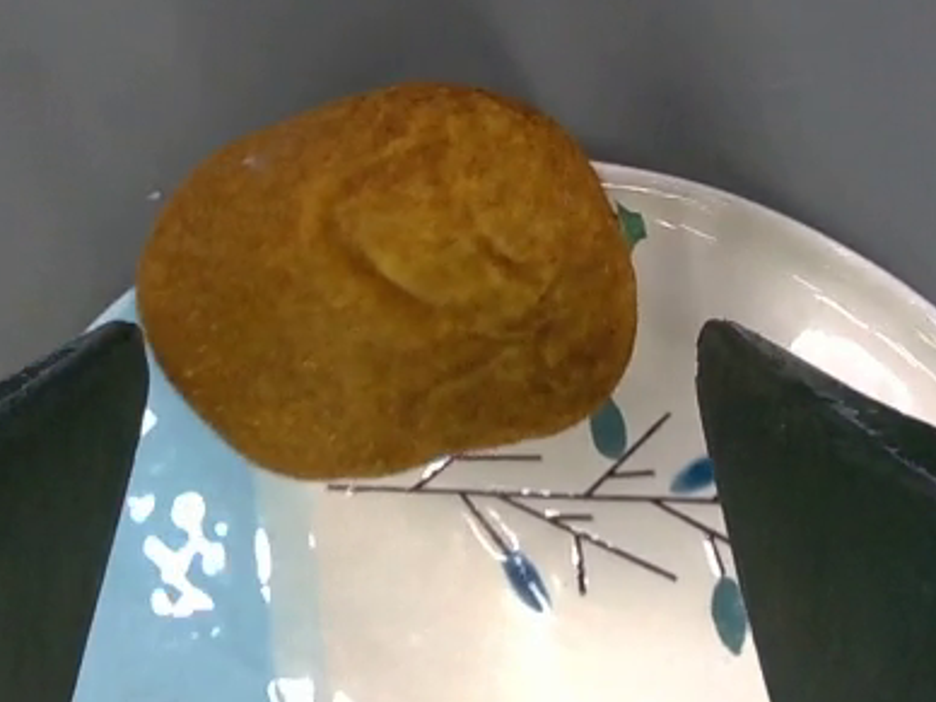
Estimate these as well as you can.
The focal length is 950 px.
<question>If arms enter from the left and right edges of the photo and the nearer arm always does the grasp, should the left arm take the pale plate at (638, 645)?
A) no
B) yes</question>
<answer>A) no</answer>
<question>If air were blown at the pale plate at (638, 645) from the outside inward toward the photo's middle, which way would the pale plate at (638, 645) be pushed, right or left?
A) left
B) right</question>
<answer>A) left</answer>
